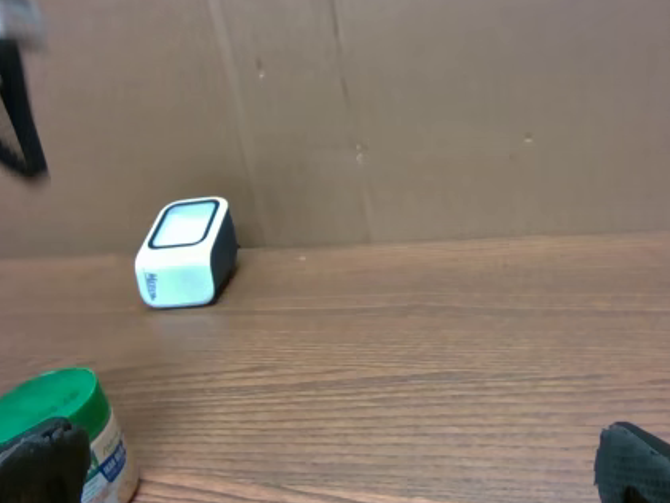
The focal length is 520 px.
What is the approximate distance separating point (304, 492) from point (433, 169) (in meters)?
0.402

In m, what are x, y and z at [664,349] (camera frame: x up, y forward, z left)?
(-0.075, 0.384, -0.253)

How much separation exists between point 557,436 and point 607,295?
193mm

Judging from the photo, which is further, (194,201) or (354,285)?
(194,201)

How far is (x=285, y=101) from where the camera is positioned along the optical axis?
622 millimetres

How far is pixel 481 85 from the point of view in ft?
1.811

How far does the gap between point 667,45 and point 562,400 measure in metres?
0.370

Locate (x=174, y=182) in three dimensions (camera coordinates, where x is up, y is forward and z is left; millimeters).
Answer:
(96, 724, 222)

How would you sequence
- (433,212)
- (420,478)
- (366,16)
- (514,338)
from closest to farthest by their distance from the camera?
1. (420,478)
2. (514,338)
3. (366,16)
4. (433,212)

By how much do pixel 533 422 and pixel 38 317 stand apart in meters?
0.568

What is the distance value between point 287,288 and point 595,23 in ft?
1.369

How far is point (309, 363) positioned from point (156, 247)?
24.7cm

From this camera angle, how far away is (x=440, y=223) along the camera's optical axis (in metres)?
0.635

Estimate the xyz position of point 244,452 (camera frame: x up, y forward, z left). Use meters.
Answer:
(-0.141, 0.362, 0.063)

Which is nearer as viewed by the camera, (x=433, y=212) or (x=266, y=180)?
(x=433, y=212)

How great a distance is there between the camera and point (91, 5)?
645 mm

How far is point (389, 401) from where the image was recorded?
0.385 metres

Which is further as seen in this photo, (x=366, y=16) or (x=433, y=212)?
(x=433, y=212)

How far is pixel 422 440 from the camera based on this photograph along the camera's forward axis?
344mm

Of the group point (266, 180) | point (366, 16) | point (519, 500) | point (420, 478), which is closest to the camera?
point (519, 500)

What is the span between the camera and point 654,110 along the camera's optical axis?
1.689 ft

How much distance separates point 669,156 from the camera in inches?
20.88

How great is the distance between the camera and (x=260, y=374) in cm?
44.5
